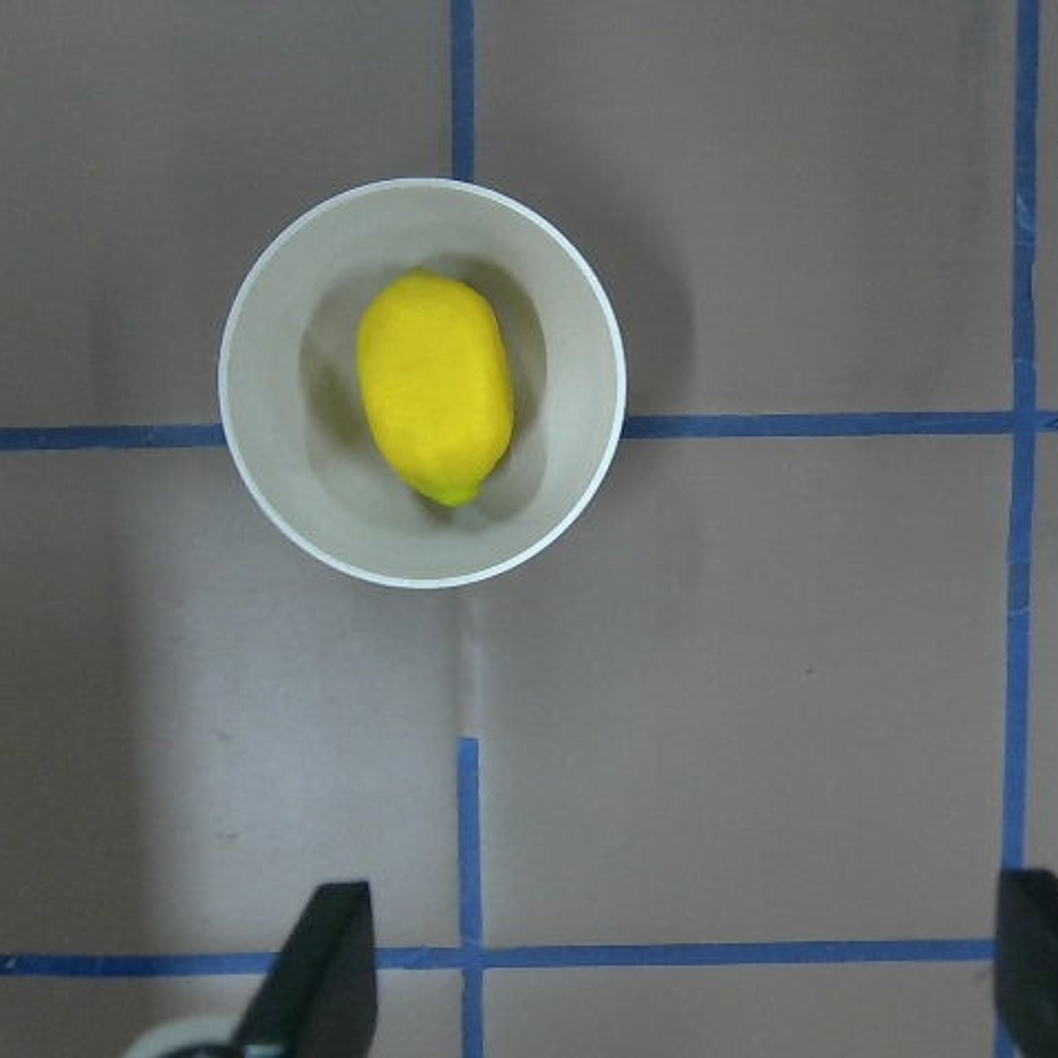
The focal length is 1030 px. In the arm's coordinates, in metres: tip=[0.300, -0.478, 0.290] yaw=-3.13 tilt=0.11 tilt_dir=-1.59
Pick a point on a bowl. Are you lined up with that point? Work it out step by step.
Bowl: pixel (305, 457)
Where the gripper would land: (629, 655)
Offset right in the picture: about -0.132 m
Offset up in the picture: about 0.089 m
Picture right, in the arm's axes = (cos(yaw), sin(yaw)) = (cos(-3.13), sin(-3.13)) = (-1.000, -0.012)
Picture up, in the arm's axes = (-sin(yaw), cos(yaw)) = (0.012, -1.000)
Move = offset right * picture right + offset up * picture up = -0.132 * (-1.000, -0.012) + 0.089 * (0.012, -1.000) = (0.133, -0.087) m
New position = tip + move = (0.300, -0.478) + (0.133, -0.087) = (0.433, -0.565) m
Length of the move = sqrt(0.133^2 + (-0.087)^2) = 0.159 m
Lined up (within 0.02 m)? 0.159 >= 0.02, so no
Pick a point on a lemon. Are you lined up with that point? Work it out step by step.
Lemon: pixel (433, 364)
Where the gripper would land: (629, 655)
Offset right in the picture: about -0.075 m
Offset up in the picture: about 0.121 m
Picture right, in the arm's axes = (cos(yaw), sin(yaw)) = (cos(-3.13), sin(-3.13)) = (-1.000, -0.012)
Picture up, in the arm's axes = (-sin(yaw), cos(yaw)) = (0.012, -1.000)
Move = offset right * picture right + offset up * picture up = -0.075 * (-1.000, -0.012) + 0.121 * (0.012, -1.000) = (0.076, -0.120) m
New position = tip + move = (0.300, -0.478) + (0.076, -0.120) = (0.376, -0.598) m
Length of the move = sqrt(0.076^2 + (-0.120)^2) = 0.142 m
Lined up (within 0.02 m)? 0.142 >= 0.02, so no
